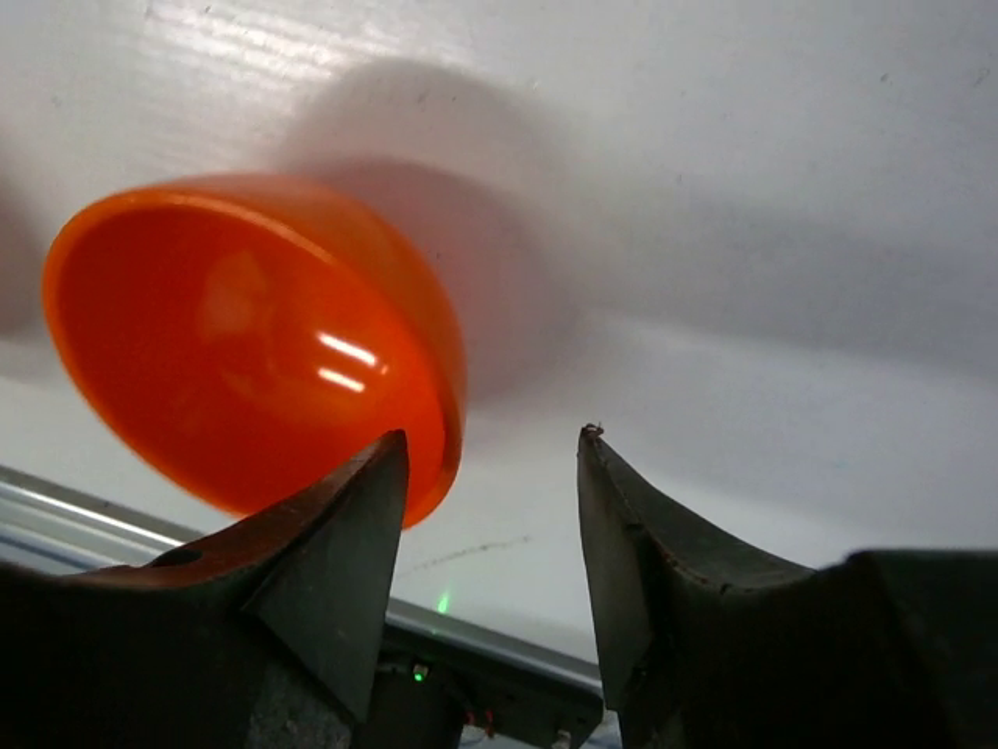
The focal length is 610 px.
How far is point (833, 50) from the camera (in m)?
0.131
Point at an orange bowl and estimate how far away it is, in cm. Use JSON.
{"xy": [244, 320], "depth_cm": 18.9}
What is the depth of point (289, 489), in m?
0.194
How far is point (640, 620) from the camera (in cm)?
7.3
